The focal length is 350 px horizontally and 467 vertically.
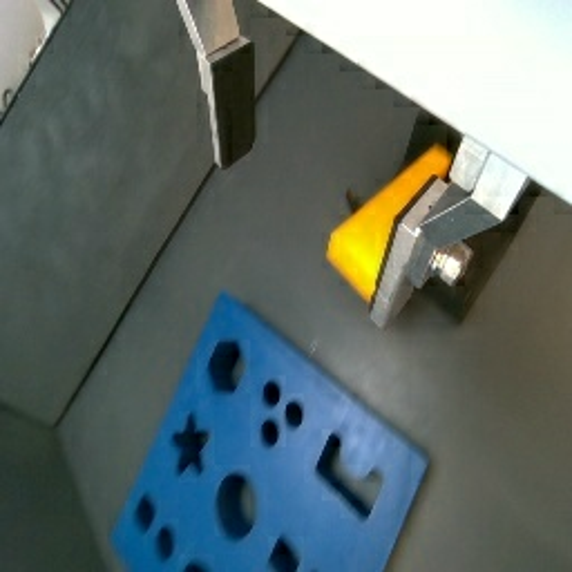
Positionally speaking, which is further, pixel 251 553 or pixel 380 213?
pixel 251 553

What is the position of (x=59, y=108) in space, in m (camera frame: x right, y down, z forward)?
(-0.262, -0.161, 0.413)

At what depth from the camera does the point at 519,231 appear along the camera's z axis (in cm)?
32.0

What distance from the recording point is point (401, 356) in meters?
0.34

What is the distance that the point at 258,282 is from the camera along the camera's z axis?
41.6 centimetres

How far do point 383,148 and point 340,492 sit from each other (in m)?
0.27

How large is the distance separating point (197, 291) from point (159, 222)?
9.2 cm

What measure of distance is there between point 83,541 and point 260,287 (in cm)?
31.2

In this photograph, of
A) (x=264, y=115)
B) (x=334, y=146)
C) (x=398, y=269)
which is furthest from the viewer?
(x=264, y=115)

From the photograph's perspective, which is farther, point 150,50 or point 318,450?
point 150,50

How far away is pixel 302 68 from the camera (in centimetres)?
45.6

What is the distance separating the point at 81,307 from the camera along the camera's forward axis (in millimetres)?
465

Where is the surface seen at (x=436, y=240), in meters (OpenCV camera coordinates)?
(0.047, -0.011, 0.103)

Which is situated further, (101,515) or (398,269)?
(101,515)

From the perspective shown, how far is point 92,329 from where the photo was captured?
0.47 metres

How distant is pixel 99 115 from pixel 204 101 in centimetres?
12.8

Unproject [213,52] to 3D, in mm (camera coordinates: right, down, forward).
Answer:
(-26, -70, 137)

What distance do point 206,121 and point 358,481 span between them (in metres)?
0.37

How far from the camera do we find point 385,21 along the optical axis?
0.239 ft

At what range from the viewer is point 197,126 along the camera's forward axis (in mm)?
455

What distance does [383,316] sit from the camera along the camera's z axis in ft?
0.43

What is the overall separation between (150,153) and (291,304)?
0.24 meters

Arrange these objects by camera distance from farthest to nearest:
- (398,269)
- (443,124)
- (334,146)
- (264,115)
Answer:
(264,115) → (334,146) → (443,124) → (398,269)
